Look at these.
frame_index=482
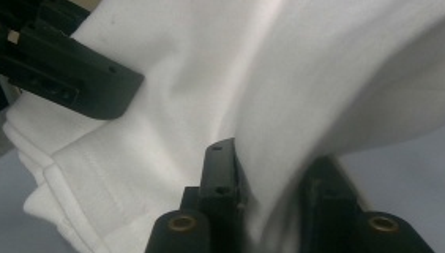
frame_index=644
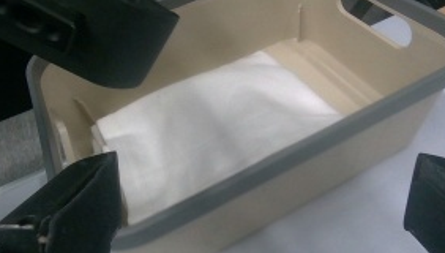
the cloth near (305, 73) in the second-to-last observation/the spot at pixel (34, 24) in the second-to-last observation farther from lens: The spot at pixel (34, 24) in the second-to-last observation
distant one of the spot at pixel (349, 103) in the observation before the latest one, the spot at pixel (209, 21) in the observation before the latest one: The spot at pixel (209, 21) in the observation before the latest one
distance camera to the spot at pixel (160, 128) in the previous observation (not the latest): 0.101 m
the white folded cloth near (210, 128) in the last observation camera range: 0.263 m
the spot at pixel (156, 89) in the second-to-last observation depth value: 0.101 m
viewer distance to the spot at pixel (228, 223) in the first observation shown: 0.073 m
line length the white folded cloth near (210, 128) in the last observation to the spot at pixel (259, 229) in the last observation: 0.083 m
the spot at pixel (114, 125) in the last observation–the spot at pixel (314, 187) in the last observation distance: 0.170 m
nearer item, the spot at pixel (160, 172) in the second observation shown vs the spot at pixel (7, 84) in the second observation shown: The spot at pixel (160, 172) in the second observation shown
